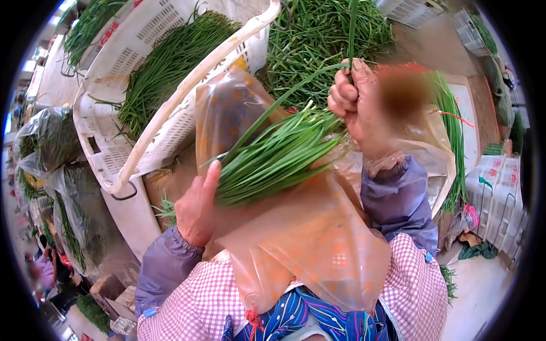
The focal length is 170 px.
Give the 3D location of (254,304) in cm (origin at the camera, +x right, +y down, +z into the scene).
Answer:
(-1.4, 13.6, 14.1)

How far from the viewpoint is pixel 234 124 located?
0.816 feet

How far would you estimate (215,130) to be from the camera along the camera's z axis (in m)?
0.250

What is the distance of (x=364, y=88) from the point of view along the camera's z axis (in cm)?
17.5

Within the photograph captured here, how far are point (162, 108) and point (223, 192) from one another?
22.8 cm

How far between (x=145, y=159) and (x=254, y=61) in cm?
45.2

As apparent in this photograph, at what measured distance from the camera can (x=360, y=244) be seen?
154 millimetres

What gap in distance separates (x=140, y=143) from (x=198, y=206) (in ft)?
0.732

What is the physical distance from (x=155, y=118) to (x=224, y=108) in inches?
7.37

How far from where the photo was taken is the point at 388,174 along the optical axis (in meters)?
0.209

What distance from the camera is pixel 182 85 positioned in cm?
28.9

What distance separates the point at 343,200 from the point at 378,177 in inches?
3.10

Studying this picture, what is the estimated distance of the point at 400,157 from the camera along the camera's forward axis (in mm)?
178

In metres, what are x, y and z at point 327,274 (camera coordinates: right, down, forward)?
(0.064, 0.109, 0.155)

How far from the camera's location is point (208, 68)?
293 millimetres

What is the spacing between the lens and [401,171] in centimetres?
19.9

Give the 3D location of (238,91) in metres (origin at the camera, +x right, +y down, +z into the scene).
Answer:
(-0.043, -0.117, 0.231)
